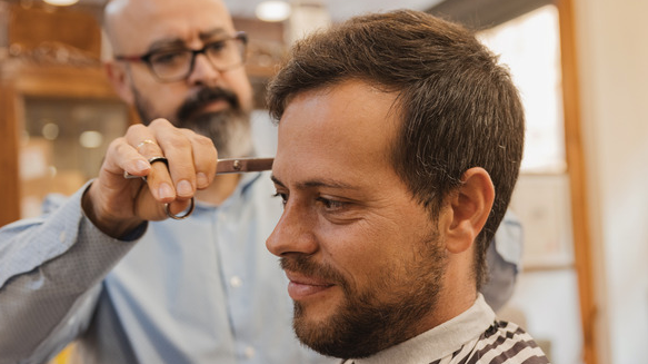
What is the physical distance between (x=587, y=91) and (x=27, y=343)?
11.7 feet

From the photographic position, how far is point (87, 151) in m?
3.25

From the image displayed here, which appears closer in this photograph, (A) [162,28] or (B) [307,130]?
(B) [307,130]

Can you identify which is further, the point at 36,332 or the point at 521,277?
the point at 521,277

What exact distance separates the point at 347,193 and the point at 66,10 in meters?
2.54

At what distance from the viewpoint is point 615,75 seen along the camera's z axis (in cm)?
422

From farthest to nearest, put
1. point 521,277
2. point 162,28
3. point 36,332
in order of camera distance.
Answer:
point 521,277, point 162,28, point 36,332

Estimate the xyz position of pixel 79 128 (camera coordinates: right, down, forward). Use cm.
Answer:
(-110, -24, 329)

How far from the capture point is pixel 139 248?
150 cm

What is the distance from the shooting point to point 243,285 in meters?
1.48

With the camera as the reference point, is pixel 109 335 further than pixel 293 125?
Yes

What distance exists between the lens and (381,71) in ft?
3.26

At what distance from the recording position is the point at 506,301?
1.49 meters

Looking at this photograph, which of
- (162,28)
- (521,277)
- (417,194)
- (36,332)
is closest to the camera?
(417,194)

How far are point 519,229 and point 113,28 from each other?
95 cm

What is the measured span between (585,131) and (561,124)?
153 millimetres

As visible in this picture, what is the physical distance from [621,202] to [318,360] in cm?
320

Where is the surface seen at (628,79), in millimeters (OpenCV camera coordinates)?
(1786, -599, 4273)

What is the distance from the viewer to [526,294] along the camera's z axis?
3865 mm

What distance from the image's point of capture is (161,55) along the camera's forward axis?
149cm

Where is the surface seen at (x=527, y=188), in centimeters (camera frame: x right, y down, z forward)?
(110, 4, 391)

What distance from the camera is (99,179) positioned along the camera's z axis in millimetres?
1120

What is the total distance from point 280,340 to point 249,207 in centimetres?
29
